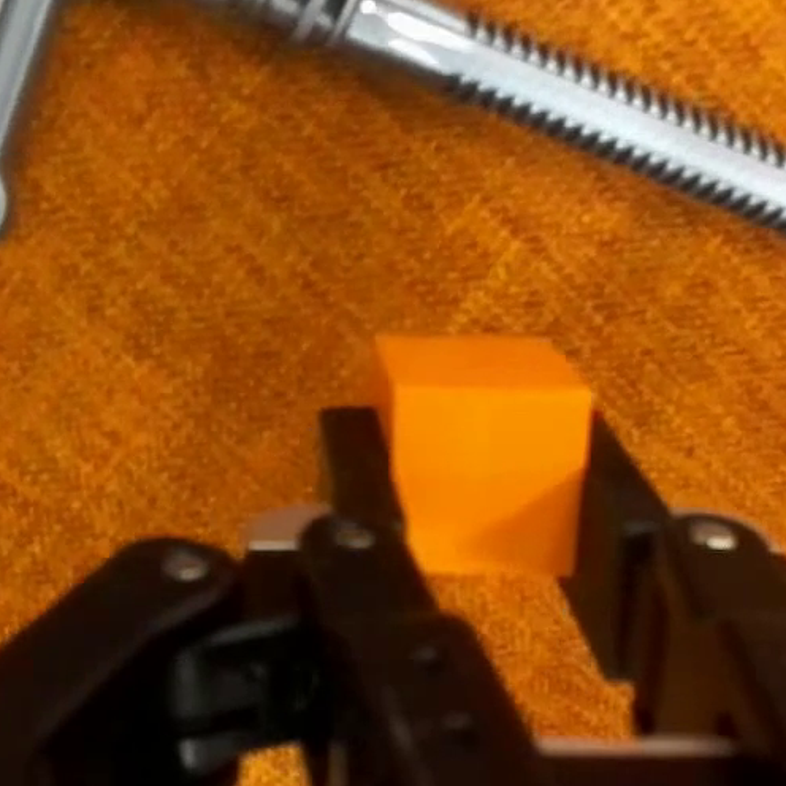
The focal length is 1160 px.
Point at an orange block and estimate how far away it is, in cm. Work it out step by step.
Pixel: (484, 400)
Edges: (390, 456), (587, 456)
Size in the image = 587 - 390 = 197 px
True size: about 2.6 cm
Distance from the camera = focal length * true size / size in the image = 1160 * 2.6 / 197 = 15.3 cm
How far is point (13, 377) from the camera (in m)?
0.190
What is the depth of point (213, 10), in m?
0.171
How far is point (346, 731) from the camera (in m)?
0.101
